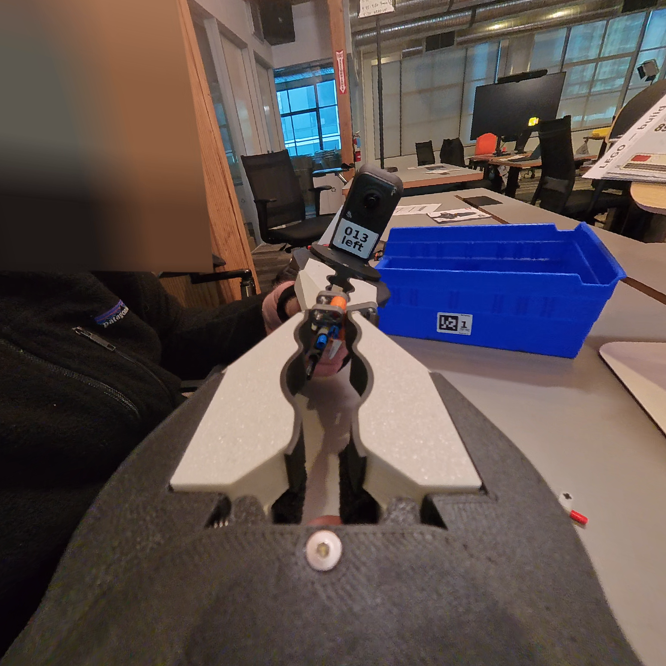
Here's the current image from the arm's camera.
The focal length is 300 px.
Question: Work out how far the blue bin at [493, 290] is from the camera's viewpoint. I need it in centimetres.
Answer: Around 33.5 cm.

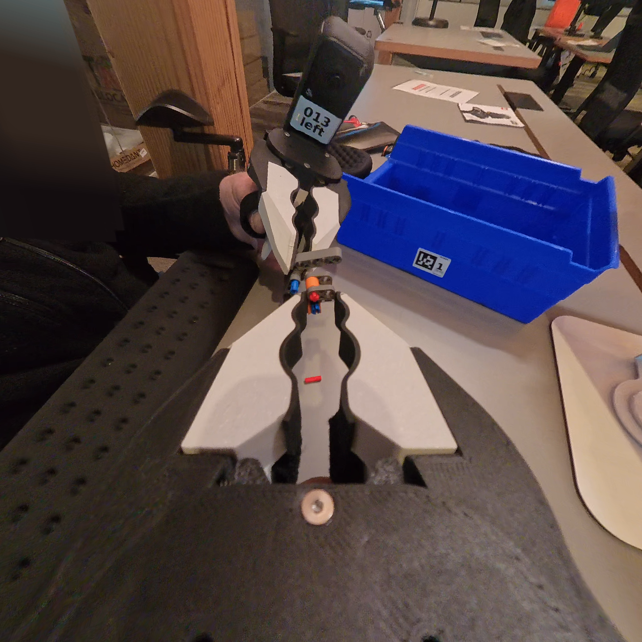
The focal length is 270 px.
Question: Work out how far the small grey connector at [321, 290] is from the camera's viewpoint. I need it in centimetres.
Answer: Around 14.3 cm.

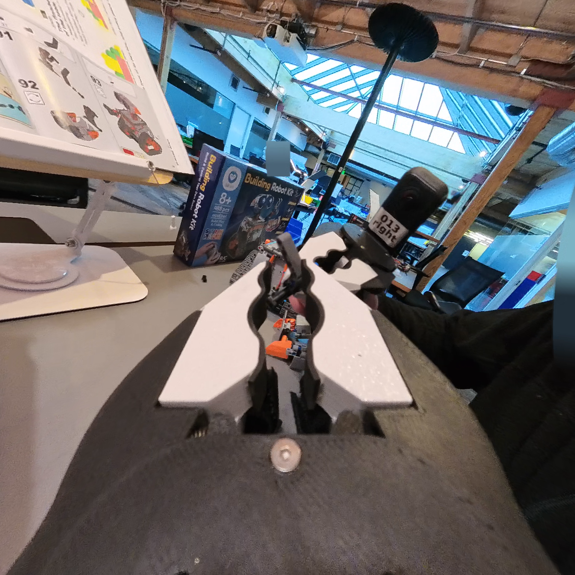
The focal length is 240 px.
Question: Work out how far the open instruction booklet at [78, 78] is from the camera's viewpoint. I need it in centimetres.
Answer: Around 27.2 cm.

